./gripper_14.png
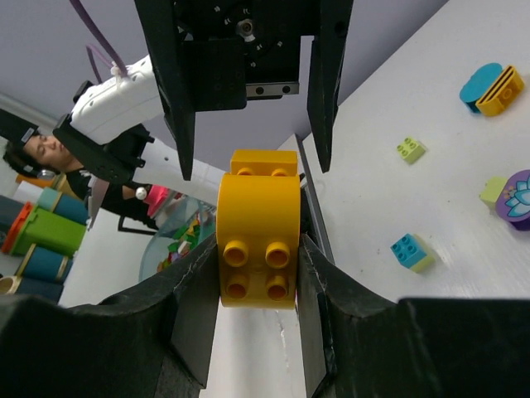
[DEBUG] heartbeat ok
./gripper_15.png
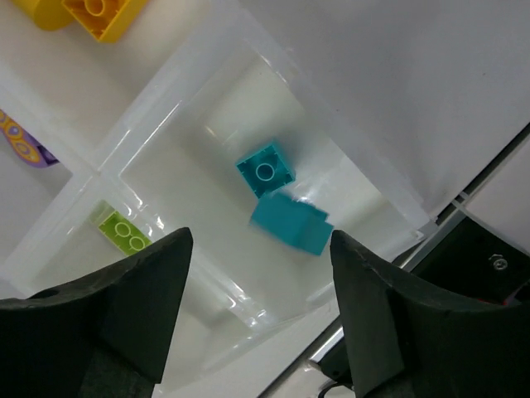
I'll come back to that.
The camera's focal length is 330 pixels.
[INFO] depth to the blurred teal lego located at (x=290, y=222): 8.0 inches
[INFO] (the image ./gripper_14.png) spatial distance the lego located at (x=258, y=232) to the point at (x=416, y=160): 18.1 inches
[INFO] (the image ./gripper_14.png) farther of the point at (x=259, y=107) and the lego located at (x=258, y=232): the point at (x=259, y=107)
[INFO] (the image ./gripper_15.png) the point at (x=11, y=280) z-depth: 8.6 inches
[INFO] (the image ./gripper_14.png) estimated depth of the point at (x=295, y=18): 7.9 inches
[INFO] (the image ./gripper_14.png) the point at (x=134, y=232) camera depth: 76.4 inches
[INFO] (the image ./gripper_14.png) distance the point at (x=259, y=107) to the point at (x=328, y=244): 15.5 inches
